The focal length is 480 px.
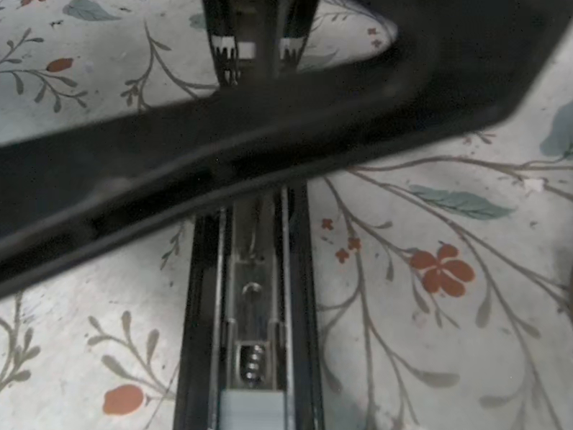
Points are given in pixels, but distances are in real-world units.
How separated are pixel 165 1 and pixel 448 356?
0.174 m

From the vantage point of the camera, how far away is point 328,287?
13.9 centimetres

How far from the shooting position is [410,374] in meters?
0.127

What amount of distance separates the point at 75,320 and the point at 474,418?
0.108 m

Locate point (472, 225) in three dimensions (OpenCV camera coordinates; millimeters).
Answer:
(53, 2, 146)

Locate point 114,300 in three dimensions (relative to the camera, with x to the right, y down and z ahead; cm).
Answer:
(-5.1, 2.3, 14.1)

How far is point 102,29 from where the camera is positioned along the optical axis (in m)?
0.203

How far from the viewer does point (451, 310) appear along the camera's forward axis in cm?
13.4

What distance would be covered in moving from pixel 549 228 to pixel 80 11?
0.202 meters

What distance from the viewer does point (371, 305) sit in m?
0.136

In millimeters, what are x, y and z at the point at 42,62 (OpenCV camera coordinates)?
(-104, -61, 195)

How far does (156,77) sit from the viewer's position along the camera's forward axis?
185 millimetres

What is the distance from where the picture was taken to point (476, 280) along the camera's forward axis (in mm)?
137

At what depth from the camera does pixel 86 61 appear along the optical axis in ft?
0.633

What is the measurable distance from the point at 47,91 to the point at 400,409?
6.49 inches

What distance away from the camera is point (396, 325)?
0.133 metres
